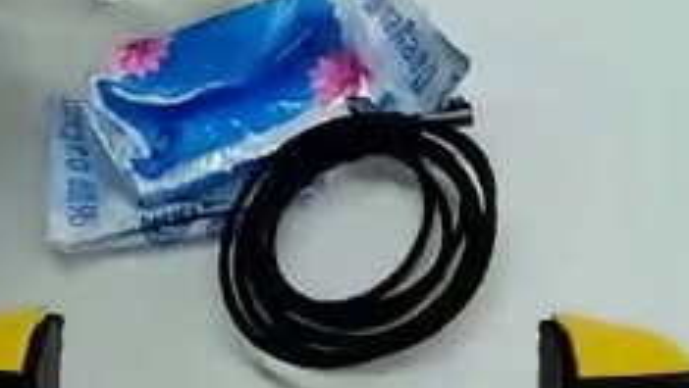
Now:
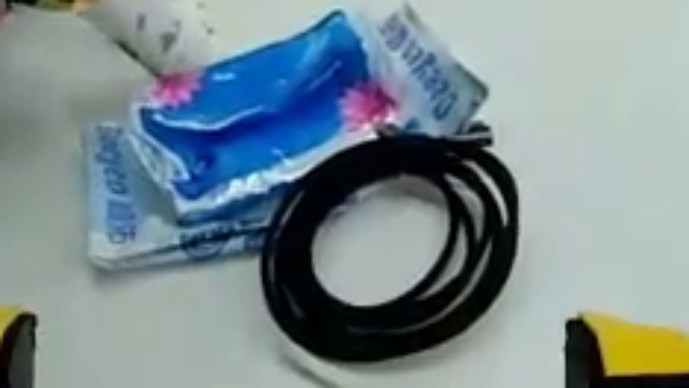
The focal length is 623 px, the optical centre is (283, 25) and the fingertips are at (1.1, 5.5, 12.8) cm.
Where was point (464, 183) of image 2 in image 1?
[440, 166]
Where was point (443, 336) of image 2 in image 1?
[414, 338]
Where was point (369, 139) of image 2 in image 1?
[341, 115]
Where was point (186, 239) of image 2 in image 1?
[148, 222]
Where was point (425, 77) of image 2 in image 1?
[403, 46]
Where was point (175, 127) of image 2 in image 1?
[135, 102]
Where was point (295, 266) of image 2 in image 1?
[258, 256]
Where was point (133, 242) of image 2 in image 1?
[94, 225]
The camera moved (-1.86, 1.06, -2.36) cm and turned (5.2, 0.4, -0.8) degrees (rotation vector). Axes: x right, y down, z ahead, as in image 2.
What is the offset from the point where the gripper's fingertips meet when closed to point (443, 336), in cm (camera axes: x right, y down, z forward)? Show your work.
Match in image 1: (414, 338)
Lens distortion: large, but it has little effect on this depth
Corrected for the turn = (414, 338) rotated by (-5.2, -0.4, 0.8) degrees = (411, 414)
Shift in y = 414 - 336 = 78 px
Pixels from centre = 414 - 25 = 389 px
Depth = (focal length * move down - pixels from centre * move ahead) / shift = (623 * 1.06 - 389 * (-2.36)) / 78 = (660.38 - (-918.04)) / 78 = 1578.42 / 78 = 20.2 cm
Right of the camera: about 5.9 cm
Down from the camera: about 11.3 cm
From the fingertips = (right, down, depth) - fingertips = (5.9, 11.3, 20.2) - (1.1, 5.5, 12.8) = (4.8, 5.8, 7.4) cm
Between the fingers? no
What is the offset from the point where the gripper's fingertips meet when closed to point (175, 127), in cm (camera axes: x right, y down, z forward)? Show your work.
Match in image 1: (135, 102)
Lens distortion: small
Corrected for the turn = (135, 102) rotated by (-5.2, -0.4, 0.8) degrees = (127, 158)
Shift in x = 127 - 175 = -48 px
Pixels from centre = 127 - 283 = -156 px
Depth = (focal length * move right - pixels from centre * move ahead) / shift = (623 * (-1.86) - (-156) * (-2.36)) / (-48) = (-1158.78 - 368.16) / (-48) = -1526.94 / (-48) = 31.8 cm
Right of the camera = (x - centre x) * depth / focal length = (175 - 283) * 31.8 / 623 = -5.5 cm
Down from the camera = (y - centre y) * depth / focal length = (127 - 25) * 31.8 / 623 = 5.2 cm
From the fingertips = (right, down, depth) - fingertips = (-5.5, 5.2, 31.8) - (1.1, 5.5, 12.8) = (-6.6, -0.3, 19.0) cm
Between the fingers? no
